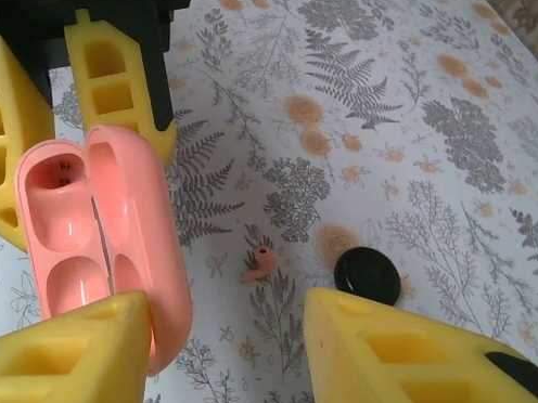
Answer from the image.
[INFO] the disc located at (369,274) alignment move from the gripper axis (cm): 11 to the right, 14 down
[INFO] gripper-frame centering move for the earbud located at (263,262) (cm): 3 to the right, 13 down
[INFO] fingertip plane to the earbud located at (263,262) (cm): 17
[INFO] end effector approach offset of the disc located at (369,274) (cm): 17
